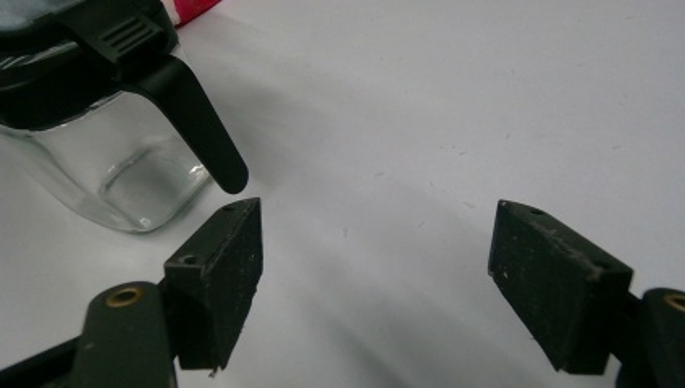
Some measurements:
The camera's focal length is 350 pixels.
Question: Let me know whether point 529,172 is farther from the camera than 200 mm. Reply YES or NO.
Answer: NO

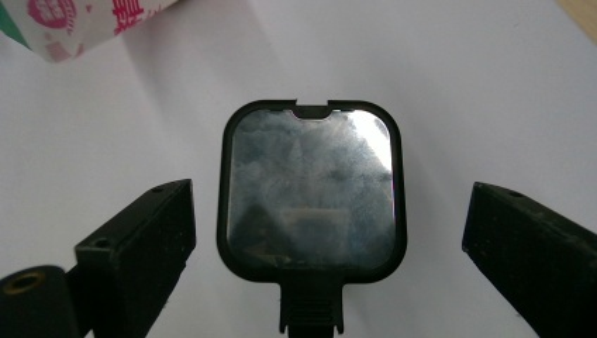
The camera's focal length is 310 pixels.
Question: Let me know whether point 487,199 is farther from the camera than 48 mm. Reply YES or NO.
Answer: YES

